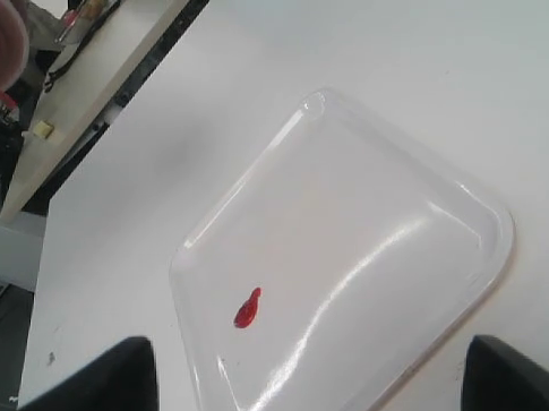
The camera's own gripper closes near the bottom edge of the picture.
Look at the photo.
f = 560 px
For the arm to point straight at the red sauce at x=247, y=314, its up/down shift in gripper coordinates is 91 mm down.
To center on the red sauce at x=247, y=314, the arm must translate left.
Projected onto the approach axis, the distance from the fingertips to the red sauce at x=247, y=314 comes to 220 mm.
